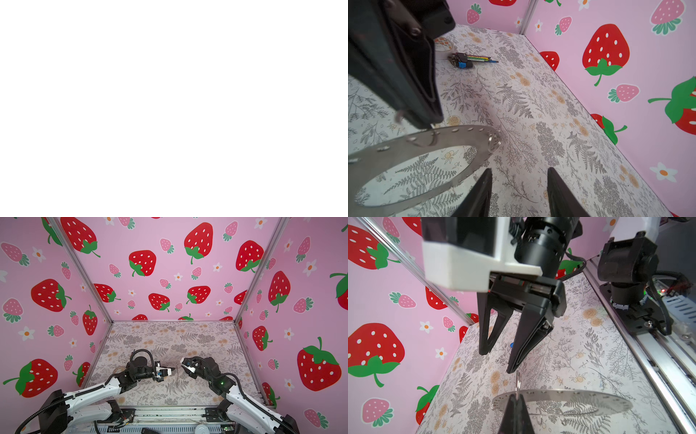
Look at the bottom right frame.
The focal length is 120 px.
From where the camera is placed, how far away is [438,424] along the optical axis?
42.0 centimetres

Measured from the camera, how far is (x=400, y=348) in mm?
516

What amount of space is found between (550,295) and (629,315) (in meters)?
0.29

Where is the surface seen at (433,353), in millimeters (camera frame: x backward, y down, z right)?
(-621, 108, -422)

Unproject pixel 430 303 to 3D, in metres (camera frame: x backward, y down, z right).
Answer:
(-0.678, -0.145, -0.481)

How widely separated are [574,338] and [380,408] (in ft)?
2.25

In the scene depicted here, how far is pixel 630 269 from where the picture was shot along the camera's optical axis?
0.22 metres

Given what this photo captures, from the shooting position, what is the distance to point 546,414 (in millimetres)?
266

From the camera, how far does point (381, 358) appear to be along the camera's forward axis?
46.1 centimetres

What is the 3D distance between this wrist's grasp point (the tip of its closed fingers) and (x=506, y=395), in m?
0.01

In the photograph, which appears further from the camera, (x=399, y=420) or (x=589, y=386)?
(x=399, y=420)

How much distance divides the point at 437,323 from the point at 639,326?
2.699 ft

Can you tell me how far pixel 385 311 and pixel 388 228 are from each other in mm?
349

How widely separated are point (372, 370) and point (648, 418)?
0.76 meters

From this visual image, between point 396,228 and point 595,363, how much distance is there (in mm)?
893

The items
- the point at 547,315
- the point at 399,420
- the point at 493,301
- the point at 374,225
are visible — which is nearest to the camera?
the point at 547,315

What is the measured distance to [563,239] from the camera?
13.8cm

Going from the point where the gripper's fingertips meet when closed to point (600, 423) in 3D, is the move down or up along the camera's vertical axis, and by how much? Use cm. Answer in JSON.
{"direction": "down", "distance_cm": 10.2}

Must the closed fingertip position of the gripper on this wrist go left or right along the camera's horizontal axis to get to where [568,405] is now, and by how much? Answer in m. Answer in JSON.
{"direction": "right", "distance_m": 0.110}

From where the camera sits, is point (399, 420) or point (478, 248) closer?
point (478, 248)

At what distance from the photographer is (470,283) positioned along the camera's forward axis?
70 mm

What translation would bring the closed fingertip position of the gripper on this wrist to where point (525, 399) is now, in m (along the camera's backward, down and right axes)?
(-0.003, 0.001, 0.008)

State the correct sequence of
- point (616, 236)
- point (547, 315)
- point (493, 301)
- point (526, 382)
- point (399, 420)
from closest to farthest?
point (547, 315) < point (493, 301) < point (616, 236) < point (526, 382) < point (399, 420)

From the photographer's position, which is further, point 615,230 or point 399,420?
point 399,420

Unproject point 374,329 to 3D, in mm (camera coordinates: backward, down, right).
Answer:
(-466, -5, -545)

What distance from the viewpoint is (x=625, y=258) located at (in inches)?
8.88

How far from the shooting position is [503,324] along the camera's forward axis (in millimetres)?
182
